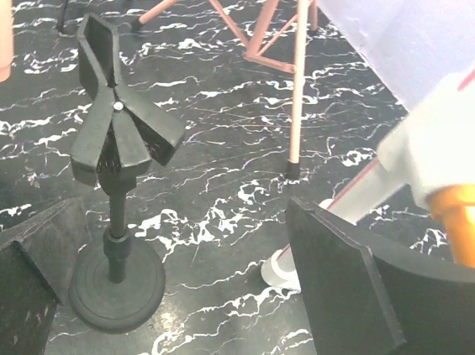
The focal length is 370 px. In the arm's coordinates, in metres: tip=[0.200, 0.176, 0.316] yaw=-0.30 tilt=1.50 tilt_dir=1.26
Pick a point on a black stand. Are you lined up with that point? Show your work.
Black stand: pixel (130, 134)
Going straight down, the gripper lands at: (136, 336)
Gap right in the image ≈ -0.025 m
Gap up in the image ≈ 0.029 m
Image right, in the arm's axes = (cos(yaw), sin(yaw)) = (cos(-0.30), sin(-0.30)) = (0.955, -0.296)
Image up, in the arm's axes = (-sin(yaw), cos(yaw)) = (0.296, 0.955)
Move = gap right × image right + gap up × image up = -0.025 × (0.955, -0.296) + 0.029 × (0.296, 0.955) = (-0.015, 0.035) m
Target = tip + move = (0.200, 0.176) + (-0.015, 0.035) = (0.185, 0.211) m
Distance to move = √((-0.015)² + 0.035²) = 0.038 m
Lined up (within 0.02 m)? 0.038 ≥ 0.02, so no
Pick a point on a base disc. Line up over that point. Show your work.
Base disc: pixel (113, 306)
Going straight down, the gripper lands at: (136, 336)
Gap right in the image ≈ -0.026 m
Gap up in the image ≈ 0.027 m
Image right, in the arm's axes = (cos(yaw), sin(yaw)) = (cos(-0.30), sin(-0.30)) = (0.955, -0.296)
Image up, in the arm's axes = (-sin(yaw), cos(yaw)) = (0.296, 0.955)
Move = gap right × image right + gap up × image up = -0.026 × (0.955, -0.296) + 0.027 × (0.296, 0.955) = (-0.017, 0.033) m
Target = tip + move = (0.200, 0.176) + (-0.017, 0.033) = (0.183, 0.209) m
Distance to move = √((-0.017)² + 0.033²) = 0.037 m
Lined up before the move (within 0.02 m)? 0.037 ≥ 0.02, so no
